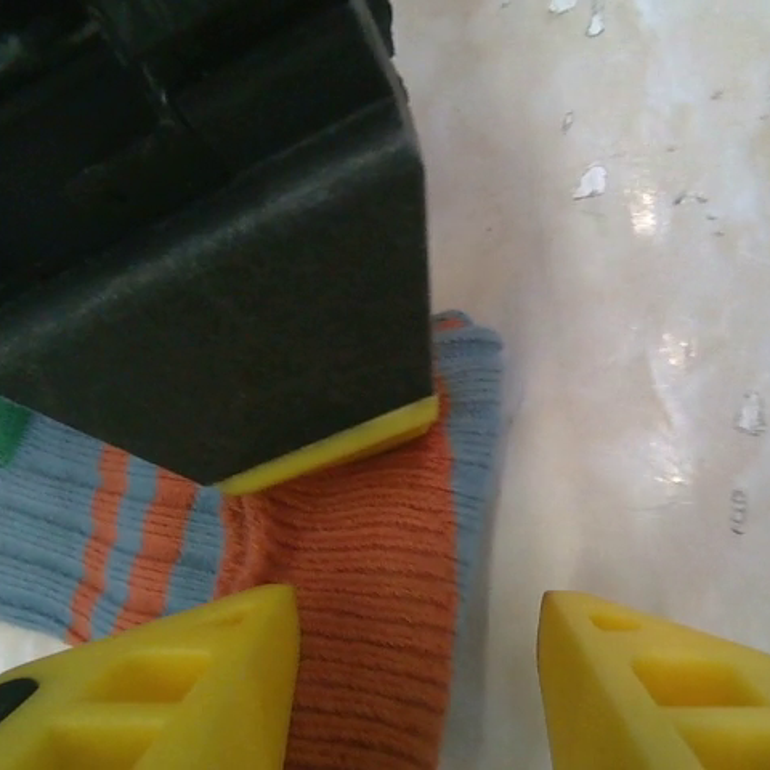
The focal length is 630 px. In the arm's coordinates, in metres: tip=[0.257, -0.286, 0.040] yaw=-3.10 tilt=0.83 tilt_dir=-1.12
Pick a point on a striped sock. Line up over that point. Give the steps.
Striped sock: at (77, 541)
Spot straight below the gripper: (465, 614)
Error right in the picture ≈ -0.096 m
Error up in the picture ≈ 0.014 m
Picture right, in the arm's axes = (cos(yaw), sin(yaw)) = (cos(-3.10), sin(-3.10)) = (-0.999, -0.042)
Picture up, in the arm's axes = (-sin(yaw), cos(yaw)) = (0.042, -0.999)
Move = error right · picture right + error up · picture up = -0.096 · (-0.999, -0.042) + 0.014 · (0.042, -0.999) = (0.096, -0.010) m
Target = tip + move = (0.257, -0.286) + (0.096, -0.010) = (0.353, -0.296) m
Length of the move = √(0.096² + (-0.010)²) = 0.097 m
Already lined up (within 0.02 m)? 0.097 ≥ 0.02, so no
